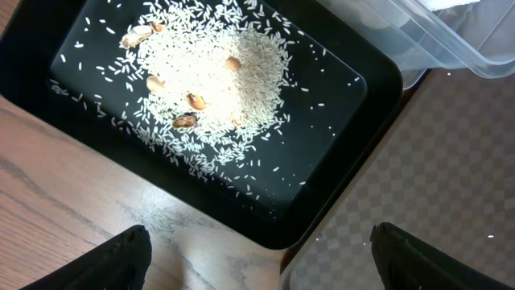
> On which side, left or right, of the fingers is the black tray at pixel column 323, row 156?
right
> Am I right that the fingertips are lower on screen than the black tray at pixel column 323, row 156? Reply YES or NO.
YES
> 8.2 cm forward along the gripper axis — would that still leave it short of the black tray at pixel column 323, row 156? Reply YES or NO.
YES
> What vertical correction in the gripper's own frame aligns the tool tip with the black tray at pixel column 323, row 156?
down: 5.0 cm
